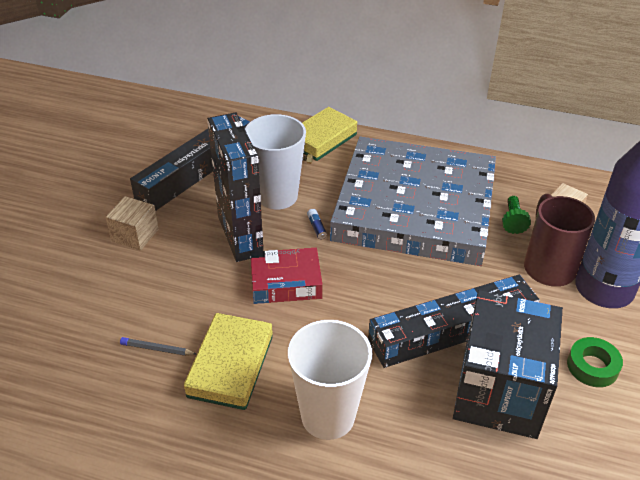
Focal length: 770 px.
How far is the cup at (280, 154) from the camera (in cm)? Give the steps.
Actual span: about 13.0 cm
Edges: (272, 115), (291, 205)
Span in the image = sqrt((291 - 272)^2 + (205 - 115)^2) = 92 px
Distance = focal length * actual span / span in the image = 770 * 13.0 / 92 = 108.8 cm
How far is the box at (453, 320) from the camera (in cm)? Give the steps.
Actual span: about 5.7 cm
Edges: (446, 296), (461, 342)
Span in the image = sqrt((461 - 446)^2 + (342 - 296)^2) = 48 px
Distance = focal length * actual span / span in the image = 770 * 5.7 / 48 = 91.4 cm
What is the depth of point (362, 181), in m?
1.093
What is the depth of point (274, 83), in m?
2.869
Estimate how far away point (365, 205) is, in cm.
105.6
